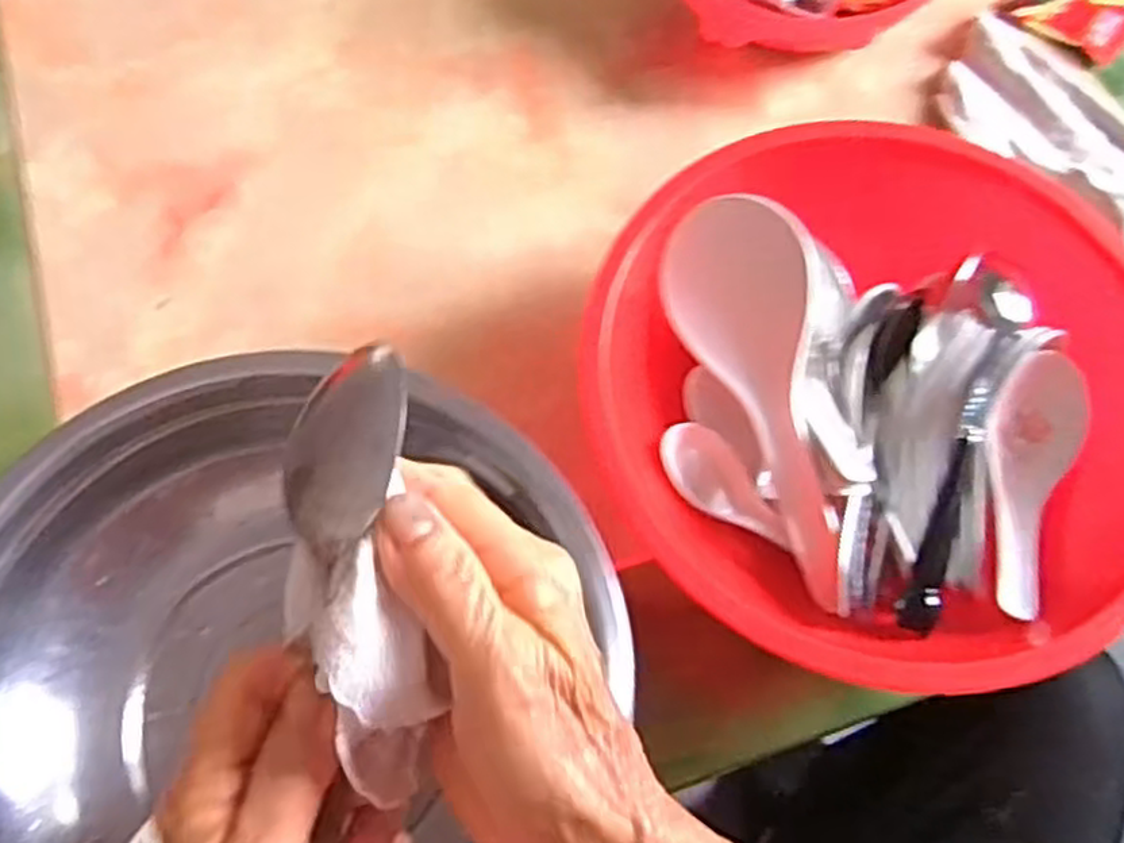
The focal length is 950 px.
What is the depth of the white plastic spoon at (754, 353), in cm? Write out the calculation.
Opposite edges: (712, 198), (836, 611)
Physical size across the line of sight ≈ 18.6 cm
Apparent size = √((836 - 712)² + (611 - 198)²) = 431 px
Distance = focal length · physical size / apparent size = 950 · 18.6 / 431 = 41.0 cm
